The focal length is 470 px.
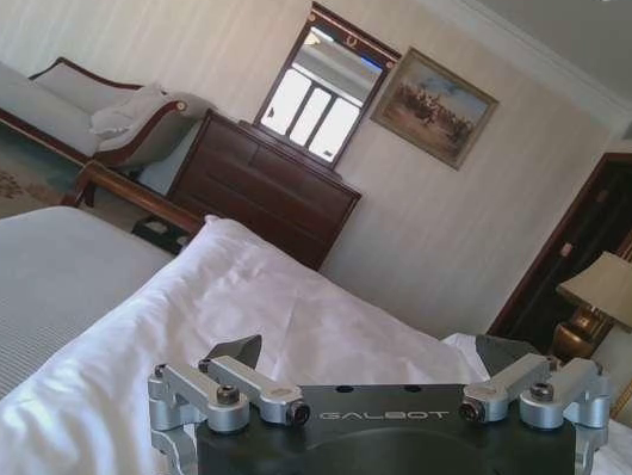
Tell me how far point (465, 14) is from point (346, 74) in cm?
97.4

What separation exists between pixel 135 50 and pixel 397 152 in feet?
6.710

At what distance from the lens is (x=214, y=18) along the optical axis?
339.5 centimetres

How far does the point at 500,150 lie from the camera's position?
11.605 feet

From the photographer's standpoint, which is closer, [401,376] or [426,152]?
[401,376]

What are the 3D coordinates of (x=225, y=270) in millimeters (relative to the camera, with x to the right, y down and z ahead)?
(-249, 92, 1334)

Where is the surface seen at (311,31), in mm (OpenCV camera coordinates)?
(-26, -1477, 3368)

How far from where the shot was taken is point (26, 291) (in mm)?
1071

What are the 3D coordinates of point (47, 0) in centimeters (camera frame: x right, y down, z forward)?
(-187.9, -166.1, 338.5)

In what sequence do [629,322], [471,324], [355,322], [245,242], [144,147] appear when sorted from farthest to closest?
[471,324], [144,147], [629,322], [245,242], [355,322]

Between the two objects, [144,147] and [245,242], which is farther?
[144,147]

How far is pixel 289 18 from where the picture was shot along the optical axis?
338.5 centimetres

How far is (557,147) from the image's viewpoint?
138.65 inches

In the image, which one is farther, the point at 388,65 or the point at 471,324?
the point at 471,324

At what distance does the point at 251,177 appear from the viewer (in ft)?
10.351

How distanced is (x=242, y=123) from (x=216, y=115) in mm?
322

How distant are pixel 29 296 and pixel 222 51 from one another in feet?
9.185

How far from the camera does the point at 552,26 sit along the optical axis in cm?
301.6

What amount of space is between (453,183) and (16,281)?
309.5 centimetres

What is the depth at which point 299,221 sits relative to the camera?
321.3 centimetres

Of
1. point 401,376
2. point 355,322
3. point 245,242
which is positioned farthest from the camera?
point 245,242

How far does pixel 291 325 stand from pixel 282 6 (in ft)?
9.515

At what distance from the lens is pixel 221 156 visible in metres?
3.128
